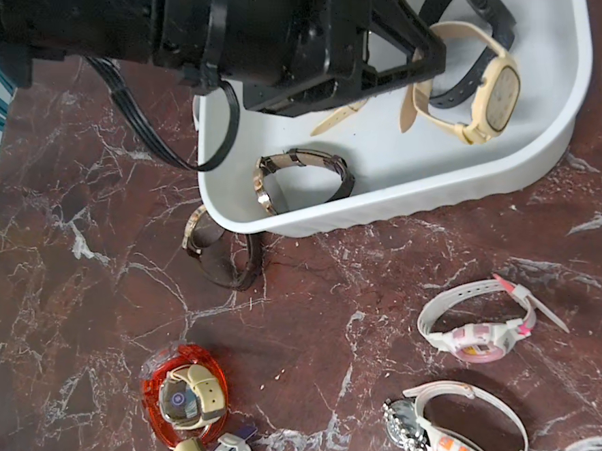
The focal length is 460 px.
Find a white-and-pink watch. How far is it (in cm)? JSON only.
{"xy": [480, 340], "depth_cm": 24.5}
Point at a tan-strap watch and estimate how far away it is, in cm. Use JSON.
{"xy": [498, 91], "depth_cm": 24.5}
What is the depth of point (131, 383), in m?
0.411
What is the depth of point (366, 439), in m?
0.300
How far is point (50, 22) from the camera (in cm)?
15.7
